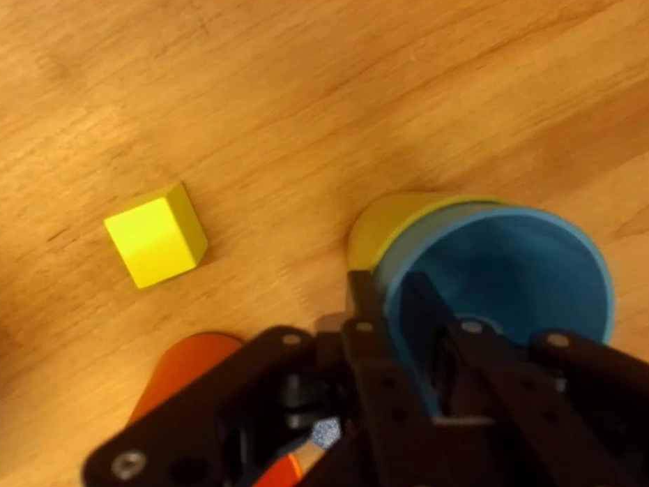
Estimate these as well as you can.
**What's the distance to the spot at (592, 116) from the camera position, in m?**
0.26 meters

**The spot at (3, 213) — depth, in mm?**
226 millimeters

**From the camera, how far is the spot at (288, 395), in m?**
0.12 meters

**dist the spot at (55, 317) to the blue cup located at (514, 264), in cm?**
21 centimeters

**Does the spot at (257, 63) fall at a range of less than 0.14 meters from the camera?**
No

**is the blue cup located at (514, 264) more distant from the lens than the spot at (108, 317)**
No

